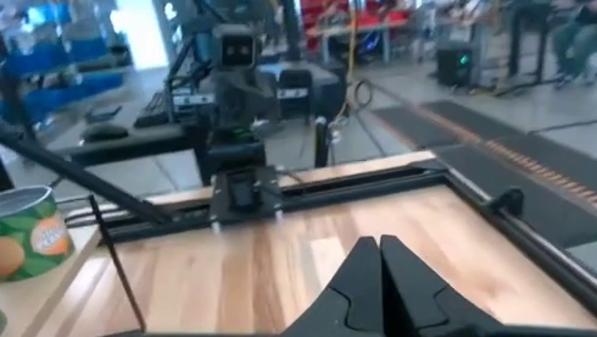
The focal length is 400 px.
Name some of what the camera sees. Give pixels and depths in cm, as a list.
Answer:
- orange-labelled can (17,230): 33.3 cm

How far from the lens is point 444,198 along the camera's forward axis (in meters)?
0.678

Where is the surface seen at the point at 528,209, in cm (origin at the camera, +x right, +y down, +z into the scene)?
(140.1, 24.7, 228.9)

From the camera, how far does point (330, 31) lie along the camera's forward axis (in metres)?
4.775

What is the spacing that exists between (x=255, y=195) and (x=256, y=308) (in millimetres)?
248

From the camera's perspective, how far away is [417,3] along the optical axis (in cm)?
482.6

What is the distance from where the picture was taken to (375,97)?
5.180 metres

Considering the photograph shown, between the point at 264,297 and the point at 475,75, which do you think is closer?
the point at 264,297

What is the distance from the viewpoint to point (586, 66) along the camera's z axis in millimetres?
4593

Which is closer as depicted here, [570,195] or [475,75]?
[570,195]

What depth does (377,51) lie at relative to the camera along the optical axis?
5105mm

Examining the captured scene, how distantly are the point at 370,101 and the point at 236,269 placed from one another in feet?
15.515

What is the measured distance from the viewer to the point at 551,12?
14.701 ft

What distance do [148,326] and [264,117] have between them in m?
0.292

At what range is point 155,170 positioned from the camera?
3.857ft

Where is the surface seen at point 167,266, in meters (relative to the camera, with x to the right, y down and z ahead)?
(-0.197, 0.149, 0.610)

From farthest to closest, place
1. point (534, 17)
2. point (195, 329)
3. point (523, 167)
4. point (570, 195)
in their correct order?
point (534, 17), point (523, 167), point (570, 195), point (195, 329)

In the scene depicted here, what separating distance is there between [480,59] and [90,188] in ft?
16.411
